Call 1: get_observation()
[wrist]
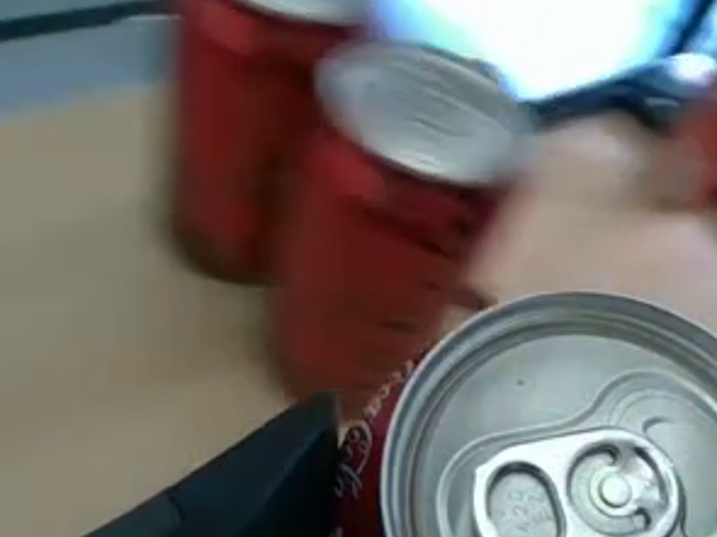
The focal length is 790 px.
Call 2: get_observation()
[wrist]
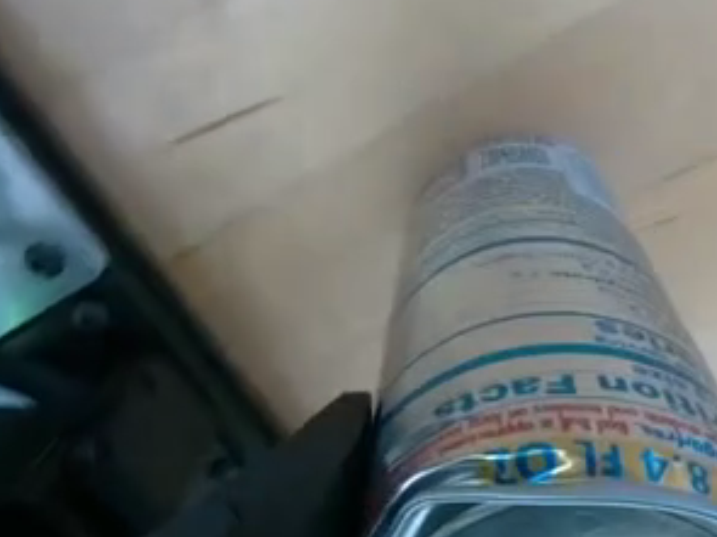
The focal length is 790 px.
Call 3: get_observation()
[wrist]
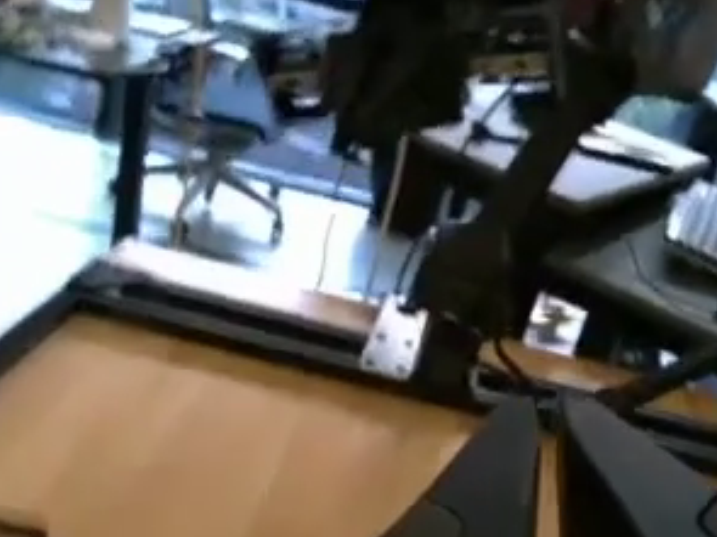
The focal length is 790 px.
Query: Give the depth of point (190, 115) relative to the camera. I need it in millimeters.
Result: ~2993 mm
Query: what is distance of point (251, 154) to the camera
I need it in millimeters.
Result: ~3281 mm
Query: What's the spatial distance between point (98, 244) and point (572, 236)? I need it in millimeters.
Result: ~2091 mm
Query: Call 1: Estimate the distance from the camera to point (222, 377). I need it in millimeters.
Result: ~289 mm
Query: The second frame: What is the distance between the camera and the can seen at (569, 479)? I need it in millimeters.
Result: ~68 mm
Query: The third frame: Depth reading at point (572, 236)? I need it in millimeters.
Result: ~1094 mm
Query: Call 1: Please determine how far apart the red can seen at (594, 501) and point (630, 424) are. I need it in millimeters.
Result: ~12 mm
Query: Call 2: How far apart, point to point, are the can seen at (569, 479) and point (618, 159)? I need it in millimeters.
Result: ~148 mm
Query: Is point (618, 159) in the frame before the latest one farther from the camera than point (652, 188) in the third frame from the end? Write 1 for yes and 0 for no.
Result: 0
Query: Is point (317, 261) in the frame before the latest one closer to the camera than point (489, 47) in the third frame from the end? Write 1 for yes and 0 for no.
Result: 1
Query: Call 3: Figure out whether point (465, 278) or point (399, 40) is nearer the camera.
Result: point (399, 40)
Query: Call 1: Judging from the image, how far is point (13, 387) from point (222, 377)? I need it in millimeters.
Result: ~66 mm
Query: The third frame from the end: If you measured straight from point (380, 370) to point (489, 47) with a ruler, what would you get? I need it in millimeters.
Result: ~2227 mm
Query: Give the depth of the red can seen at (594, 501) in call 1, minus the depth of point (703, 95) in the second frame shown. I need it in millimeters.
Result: -106 mm
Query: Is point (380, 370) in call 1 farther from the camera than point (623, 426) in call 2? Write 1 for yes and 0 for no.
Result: 1
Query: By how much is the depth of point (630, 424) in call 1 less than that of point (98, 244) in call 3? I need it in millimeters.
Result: 2731 mm
